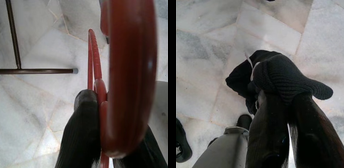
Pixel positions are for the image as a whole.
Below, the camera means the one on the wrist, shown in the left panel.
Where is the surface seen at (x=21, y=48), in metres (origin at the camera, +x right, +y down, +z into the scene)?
(-0.291, -0.167, 0.680)

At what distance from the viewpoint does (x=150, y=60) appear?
0.225ft

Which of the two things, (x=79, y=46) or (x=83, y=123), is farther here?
(x=79, y=46)

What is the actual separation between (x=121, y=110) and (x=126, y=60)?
24 millimetres

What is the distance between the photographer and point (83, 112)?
7.0cm

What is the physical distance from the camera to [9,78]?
0.71 metres

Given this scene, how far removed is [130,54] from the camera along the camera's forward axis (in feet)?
0.22

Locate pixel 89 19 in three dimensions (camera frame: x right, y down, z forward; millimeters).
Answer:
(26, -282, 617)

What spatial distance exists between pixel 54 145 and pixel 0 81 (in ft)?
1.35

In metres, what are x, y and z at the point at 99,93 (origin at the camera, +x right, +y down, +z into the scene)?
(0.010, 0.006, 0.091)

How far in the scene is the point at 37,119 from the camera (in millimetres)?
700

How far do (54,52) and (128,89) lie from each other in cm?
62.5

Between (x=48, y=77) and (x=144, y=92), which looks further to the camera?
(x=48, y=77)

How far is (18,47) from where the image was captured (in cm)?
68.3

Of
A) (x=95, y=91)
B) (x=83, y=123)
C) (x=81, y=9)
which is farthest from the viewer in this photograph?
(x=81, y=9)

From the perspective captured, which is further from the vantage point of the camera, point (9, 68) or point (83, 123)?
point (9, 68)

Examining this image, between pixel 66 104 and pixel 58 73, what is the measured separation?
0.532 ft

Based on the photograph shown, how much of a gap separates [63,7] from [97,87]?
0.64 metres

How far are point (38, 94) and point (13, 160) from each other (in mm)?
380

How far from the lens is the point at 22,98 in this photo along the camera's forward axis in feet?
2.31

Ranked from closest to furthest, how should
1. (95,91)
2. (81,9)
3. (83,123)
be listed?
1. (83,123)
2. (95,91)
3. (81,9)

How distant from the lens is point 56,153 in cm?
70.3

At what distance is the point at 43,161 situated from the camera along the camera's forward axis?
28.23 inches
